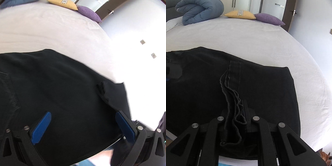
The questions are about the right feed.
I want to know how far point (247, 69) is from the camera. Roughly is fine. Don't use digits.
Seventeen centimetres
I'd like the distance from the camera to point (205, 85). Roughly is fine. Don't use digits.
Fourteen centimetres
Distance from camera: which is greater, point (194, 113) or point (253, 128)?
Point (194, 113)
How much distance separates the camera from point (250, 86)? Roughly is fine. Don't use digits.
Fifteen centimetres
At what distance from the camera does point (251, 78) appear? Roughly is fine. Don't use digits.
Sixteen centimetres
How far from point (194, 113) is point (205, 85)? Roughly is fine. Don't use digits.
Six centimetres
